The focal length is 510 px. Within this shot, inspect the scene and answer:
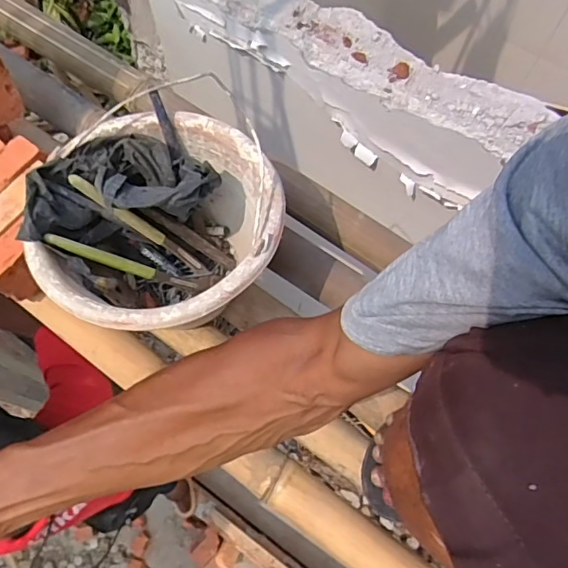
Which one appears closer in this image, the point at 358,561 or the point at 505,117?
the point at 358,561

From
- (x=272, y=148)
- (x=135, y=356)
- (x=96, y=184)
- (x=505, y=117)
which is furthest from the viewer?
(x=272, y=148)

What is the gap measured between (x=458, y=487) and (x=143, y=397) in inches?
9.23

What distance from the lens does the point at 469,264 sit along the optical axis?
231 millimetres

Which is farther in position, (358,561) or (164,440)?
(358,561)

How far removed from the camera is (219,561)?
2.33 meters

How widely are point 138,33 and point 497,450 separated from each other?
1.54 m

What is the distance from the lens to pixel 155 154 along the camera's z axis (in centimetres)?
53.0

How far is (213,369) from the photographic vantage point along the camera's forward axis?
34.1cm

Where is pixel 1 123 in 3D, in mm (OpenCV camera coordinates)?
(-372, -212, 665)

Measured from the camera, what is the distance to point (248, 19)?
1.06 m

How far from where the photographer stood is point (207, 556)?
7.784 ft

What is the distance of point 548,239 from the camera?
0.21 m

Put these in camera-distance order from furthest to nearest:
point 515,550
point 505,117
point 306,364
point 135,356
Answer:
point 505,117, point 135,356, point 306,364, point 515,550

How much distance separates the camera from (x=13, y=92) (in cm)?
66.0

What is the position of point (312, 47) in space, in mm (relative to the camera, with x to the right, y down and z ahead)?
(57, -473, 1012)

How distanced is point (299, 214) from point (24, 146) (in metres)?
0.36

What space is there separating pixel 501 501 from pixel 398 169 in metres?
1.02

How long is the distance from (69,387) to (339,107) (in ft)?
2.58

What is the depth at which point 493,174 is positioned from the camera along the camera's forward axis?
0.93m

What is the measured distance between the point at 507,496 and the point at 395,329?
0.11 metres

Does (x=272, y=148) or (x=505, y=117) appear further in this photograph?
(x=272, y=148)

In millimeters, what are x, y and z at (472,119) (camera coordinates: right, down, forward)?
(348, -303, 934)
